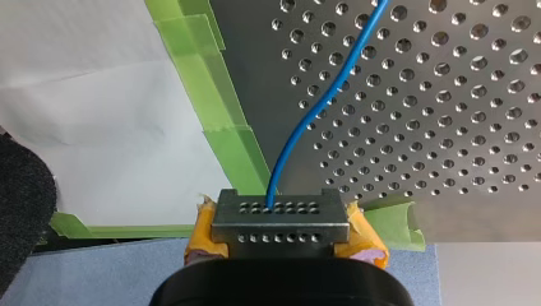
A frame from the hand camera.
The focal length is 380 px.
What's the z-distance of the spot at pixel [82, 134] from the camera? 36.7 centimetres.
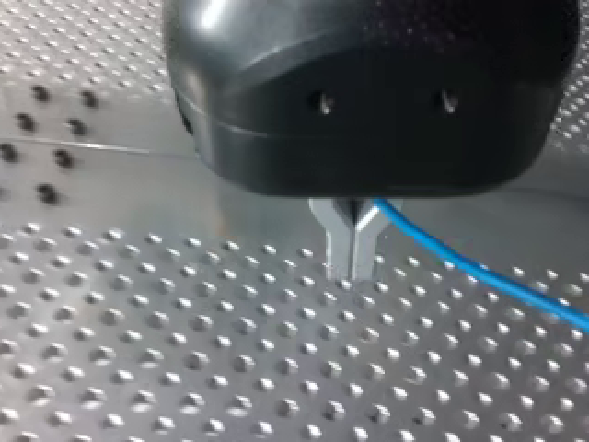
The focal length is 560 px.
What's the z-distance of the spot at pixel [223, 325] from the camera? 26.2 centimetres.
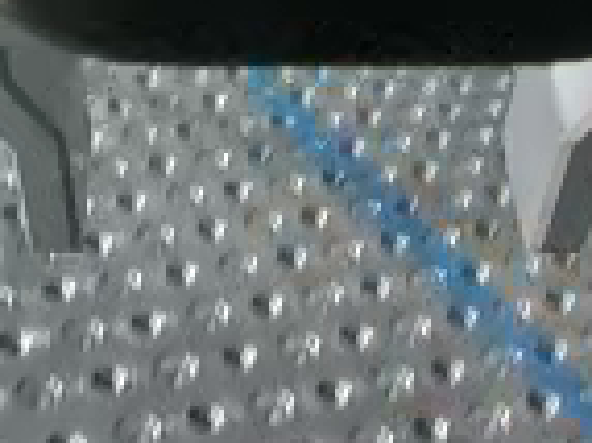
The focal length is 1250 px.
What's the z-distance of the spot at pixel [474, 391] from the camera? 26.1 centimetres.
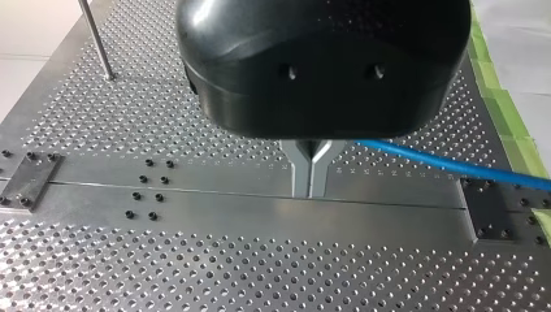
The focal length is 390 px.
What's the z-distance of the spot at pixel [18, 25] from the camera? 170.6 centimetres.
